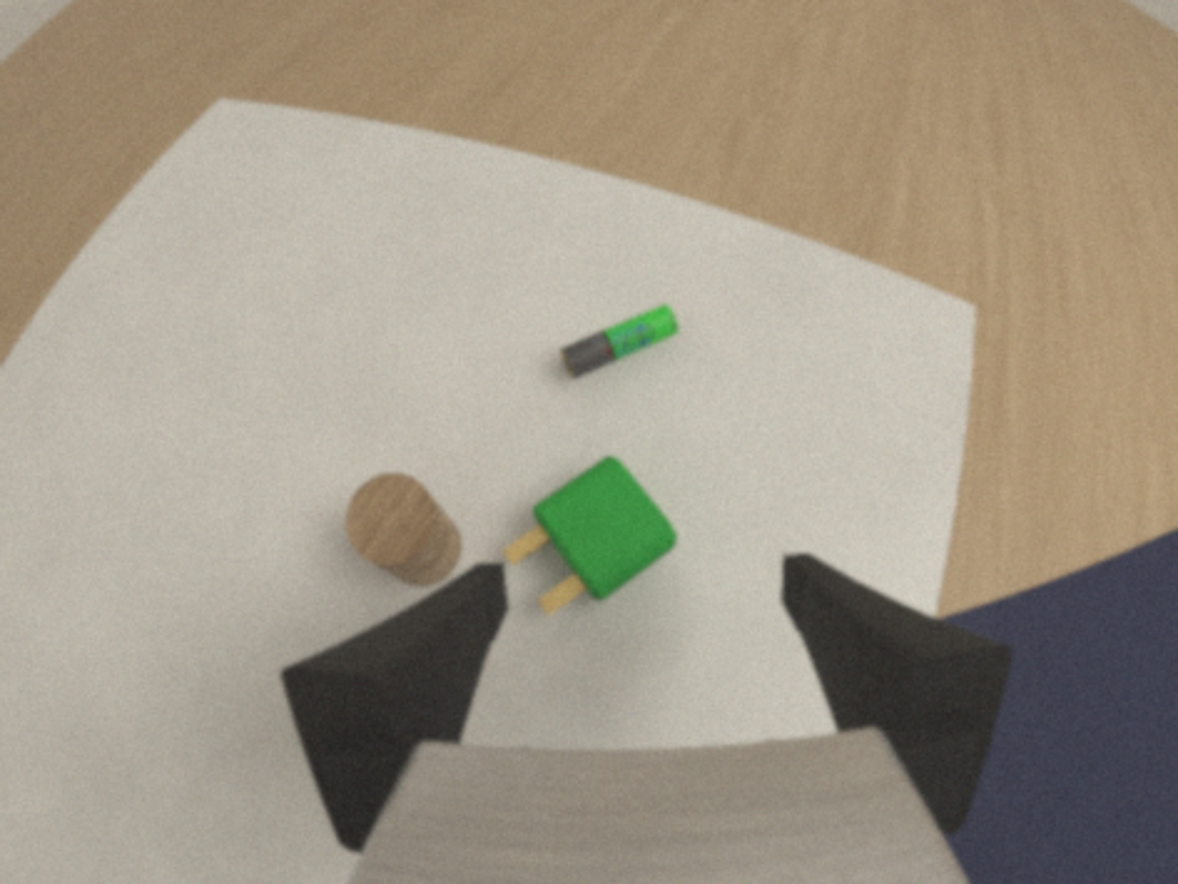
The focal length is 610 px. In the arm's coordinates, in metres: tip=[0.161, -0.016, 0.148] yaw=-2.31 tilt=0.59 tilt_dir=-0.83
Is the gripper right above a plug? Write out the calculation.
Plug: pixel (596, 531)
Going straight down, the gripper lands at: (635, 609)
Offset right in the picture ≈ -0.014 m
Offset up in the picture ≈ 0.024 m
Picture right, in the arm's axes = (cos(yaw), sin(yaw)) = (cos(-2.31), sin(-2.31)) = (-0.674, -0.739)
Picture up, in the arm's axes = (-sin(yaw), cos(yaw)) = (0.739, -0.674)
Move = offset right × picture right + offset up × picture up = -0.014 × (-0.674, -0.739) + 0.024 × (0.739, -0.674) = (0.027, -0.006) m
New position = tip + move = (0.161, -0.016) + (0.027, -0.006) = (0.188, -0.022) m
Length of the move = √(0.027² + (-0.006)²) = 0.028 m
Lined up (within 0.02 m)? 0.028 ≥ 0.02, so no
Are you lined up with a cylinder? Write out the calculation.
Cylinder: pixel (402, 529)
Going straight down, the gripper lands at: (635, 609)
Offset right in the picture ≈ -0.076 m
Offset up in the picture ≈ 0.018 m
Picture right, in the arm's axes = (cos(yaw), sin(yaw)) = (cos(-2.31), sin(-2.31)) = (-0.674, -0.739)
Picture up, in the arm's axes = (-sin(yaw), cos(yaw)) = (0.739, -0.674)
Move = offset right × picture right + offset up × picture up = -0.076 × (-0.674, -0.739) + 0.018 × (0.739, -0.674) = (0.065, 0.044) m
New position = tip + move = (0.161, -0.016) + (0.065, 0.044) = (0.226, 0.028) m
Length of the move = √(0.065² + 0.044²) = 0.078 m
Lined up (within 0.02 m)? 0.078 ≥ 0.02, so no
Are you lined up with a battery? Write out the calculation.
Battery: pixel (618, 342)
Going straight down, the gripper lands at: (635, 609)
Offset right in the picture ≈ -0.006 m
Offset up in the picture ≈ 0.106 m
Picture right, in the arm's axes = (cos(yaw), sin(yaw)) = (cos(-2.31), sin(-2.31)) = (-0.674, -0.739)
Picture up, in the arm's axes = (-sin(yaw), cos(yaw)) = (0.739, -0.674)
Move = offset right × picture right + offset up × picture up = -0.006 × (-0.674, -0.739) + 0.106 × (0.739, -0.674) = (0.082, -0.067) m
New position = tip + move = (0.161, -0.016) + (0.082, -0.067) = (0.243, -0.083) m
Length of the move = √(0.082² + (-0.067)²) = 0.106 m
Lined up (within 0.02 m)? 0.106 ≥ 0.02, so no
